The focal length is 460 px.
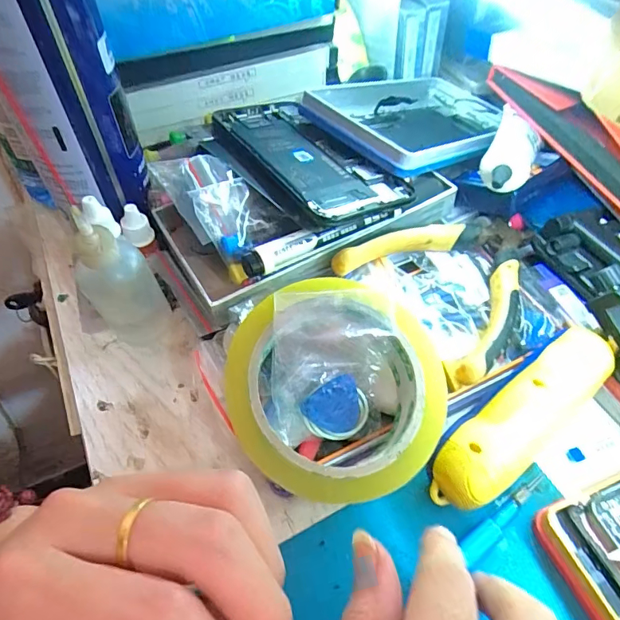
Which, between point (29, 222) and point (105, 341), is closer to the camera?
point (105, 341)

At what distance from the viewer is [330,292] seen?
0.220 meters

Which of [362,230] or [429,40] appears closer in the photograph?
[362,230]

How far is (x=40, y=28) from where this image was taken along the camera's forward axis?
0.749 feet

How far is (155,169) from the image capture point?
28.5 centimetres

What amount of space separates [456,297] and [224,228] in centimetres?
14.3

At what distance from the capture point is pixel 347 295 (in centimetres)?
22.0

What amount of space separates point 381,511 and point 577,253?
212 mm

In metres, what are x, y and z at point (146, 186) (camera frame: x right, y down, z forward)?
(-0.108, -0.081, 0.302)

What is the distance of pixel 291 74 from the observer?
1.260ft

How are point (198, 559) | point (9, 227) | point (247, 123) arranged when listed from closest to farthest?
1. point (198, 559)
2. point (247, 123)
3. point (9, 227)

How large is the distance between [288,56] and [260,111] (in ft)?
0.246

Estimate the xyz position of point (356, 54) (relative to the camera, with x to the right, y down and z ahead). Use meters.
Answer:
(0.043, -0.234, 0.420)

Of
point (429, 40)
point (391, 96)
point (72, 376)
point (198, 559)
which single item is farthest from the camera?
point (429, 40)

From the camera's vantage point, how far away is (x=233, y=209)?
263 mm

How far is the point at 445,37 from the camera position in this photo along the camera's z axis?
398mm

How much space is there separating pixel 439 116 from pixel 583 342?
0.742 feet

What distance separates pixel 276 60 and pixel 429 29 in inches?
5.24

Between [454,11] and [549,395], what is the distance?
0.331m

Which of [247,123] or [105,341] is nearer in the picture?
[105,341]

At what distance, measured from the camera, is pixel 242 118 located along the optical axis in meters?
0.319

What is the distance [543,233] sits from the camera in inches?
12.19

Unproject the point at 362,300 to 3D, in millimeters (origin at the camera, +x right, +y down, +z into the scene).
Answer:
(25, -5, 220)
